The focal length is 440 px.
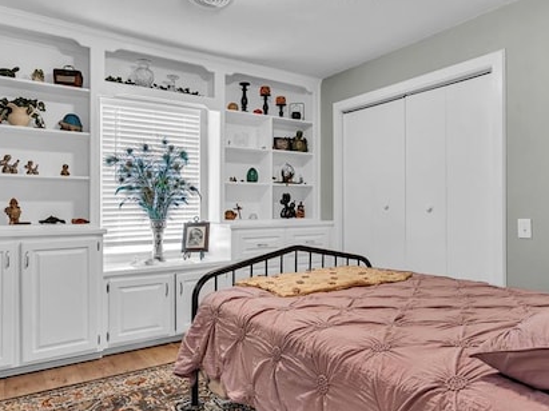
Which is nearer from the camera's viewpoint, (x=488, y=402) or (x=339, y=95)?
(x=488, y=402)

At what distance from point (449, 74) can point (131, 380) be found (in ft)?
10.3

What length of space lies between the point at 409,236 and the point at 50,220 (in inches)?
115

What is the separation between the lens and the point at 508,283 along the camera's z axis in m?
2.97

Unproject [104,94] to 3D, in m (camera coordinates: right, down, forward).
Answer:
(-1.36, -0.90, 3.57)

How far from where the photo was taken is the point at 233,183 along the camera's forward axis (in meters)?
4.21

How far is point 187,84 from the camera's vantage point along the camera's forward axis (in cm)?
422

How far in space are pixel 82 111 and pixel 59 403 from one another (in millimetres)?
2278

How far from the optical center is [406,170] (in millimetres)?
3792

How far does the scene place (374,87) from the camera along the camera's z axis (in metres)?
4.06

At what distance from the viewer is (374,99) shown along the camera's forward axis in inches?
159

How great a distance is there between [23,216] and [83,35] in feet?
4.86

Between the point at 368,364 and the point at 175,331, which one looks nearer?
the point at 368,364

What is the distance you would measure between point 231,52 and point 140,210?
5.36 ft

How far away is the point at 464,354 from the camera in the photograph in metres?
1.23

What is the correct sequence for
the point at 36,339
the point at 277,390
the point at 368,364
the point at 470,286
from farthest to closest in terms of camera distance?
the point at 36,339
the point at 470,286
the point at 277,390
the point at 368,364

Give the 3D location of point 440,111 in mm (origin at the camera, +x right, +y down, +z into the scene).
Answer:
(1329, -754, 3497)

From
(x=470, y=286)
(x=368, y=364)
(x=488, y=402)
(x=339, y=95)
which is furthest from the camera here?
(x=339, y=95)

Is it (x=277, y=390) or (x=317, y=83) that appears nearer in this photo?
(x=277, y=390)

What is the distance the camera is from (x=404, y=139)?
3.81 metres

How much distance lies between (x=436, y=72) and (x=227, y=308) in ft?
8.45

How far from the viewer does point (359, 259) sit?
10.5ft

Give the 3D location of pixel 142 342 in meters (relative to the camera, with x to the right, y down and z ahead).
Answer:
(-1.05, 1.09, 3.49)
